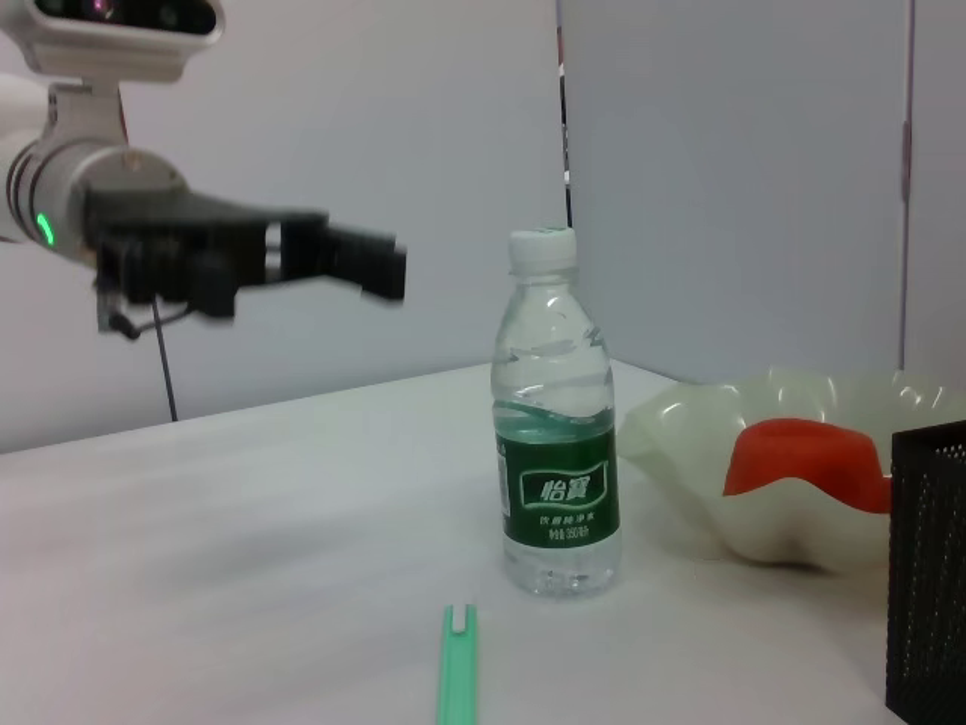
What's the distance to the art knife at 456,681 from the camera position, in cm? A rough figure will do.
37 centimeters
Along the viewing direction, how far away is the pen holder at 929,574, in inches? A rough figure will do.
12 inches
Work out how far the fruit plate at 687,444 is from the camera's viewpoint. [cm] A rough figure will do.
57 centimeters
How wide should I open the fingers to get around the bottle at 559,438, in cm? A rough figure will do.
6 centimeters
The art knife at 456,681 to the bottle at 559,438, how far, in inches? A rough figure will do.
5 inches
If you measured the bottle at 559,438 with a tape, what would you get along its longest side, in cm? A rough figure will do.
18 centimeters
